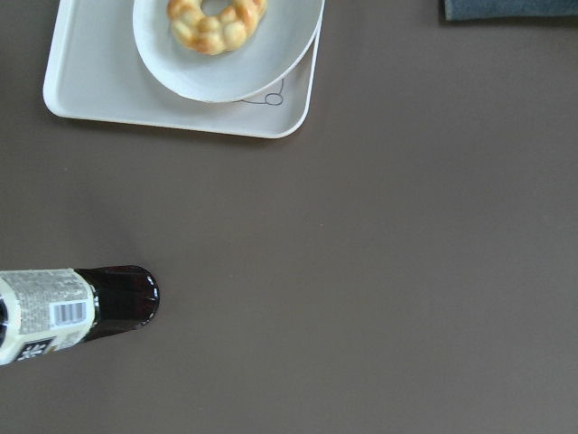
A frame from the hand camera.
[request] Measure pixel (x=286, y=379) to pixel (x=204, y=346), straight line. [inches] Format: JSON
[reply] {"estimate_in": 3.4}
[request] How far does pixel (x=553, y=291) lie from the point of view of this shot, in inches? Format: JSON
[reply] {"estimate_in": 13.4}
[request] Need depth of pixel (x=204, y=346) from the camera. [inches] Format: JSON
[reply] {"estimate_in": 16.1}
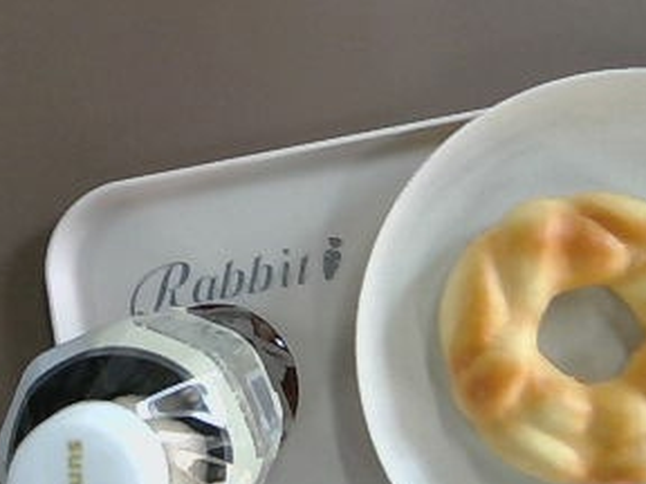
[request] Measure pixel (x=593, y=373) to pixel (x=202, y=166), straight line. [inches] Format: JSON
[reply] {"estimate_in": 6.4}
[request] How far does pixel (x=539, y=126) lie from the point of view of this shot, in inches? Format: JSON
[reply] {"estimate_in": 15.6}
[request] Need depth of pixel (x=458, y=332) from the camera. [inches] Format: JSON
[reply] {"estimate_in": 15.3}
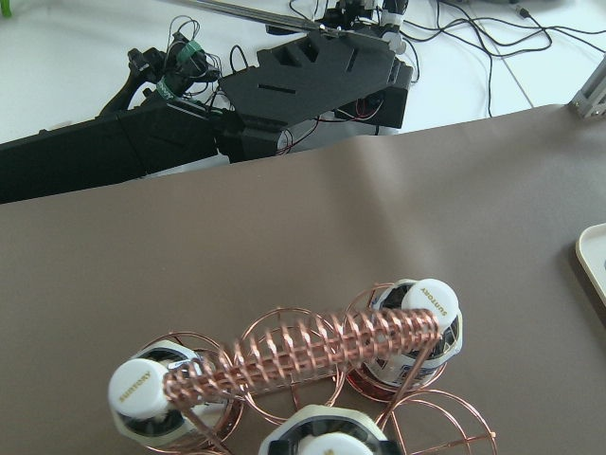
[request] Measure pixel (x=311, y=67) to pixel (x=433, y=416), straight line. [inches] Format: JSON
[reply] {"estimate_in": 21.6}
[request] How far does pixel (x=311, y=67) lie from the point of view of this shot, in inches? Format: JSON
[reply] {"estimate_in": 28.7}
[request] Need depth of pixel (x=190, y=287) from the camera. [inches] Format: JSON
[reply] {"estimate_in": 22.1}
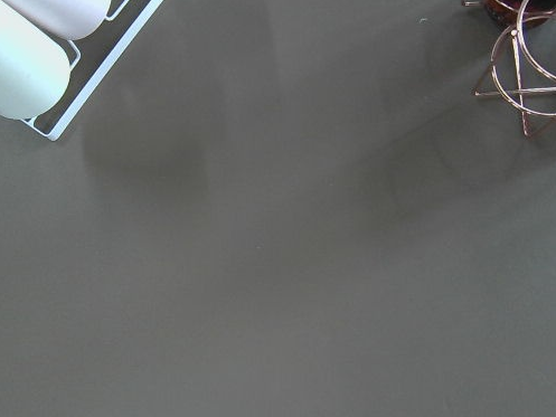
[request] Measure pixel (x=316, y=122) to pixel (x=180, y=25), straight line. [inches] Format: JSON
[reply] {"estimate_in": 6.7}
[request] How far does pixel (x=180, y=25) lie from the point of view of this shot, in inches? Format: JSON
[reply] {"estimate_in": 20.3}
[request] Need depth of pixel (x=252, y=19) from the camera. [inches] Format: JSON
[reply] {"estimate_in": 20.1}
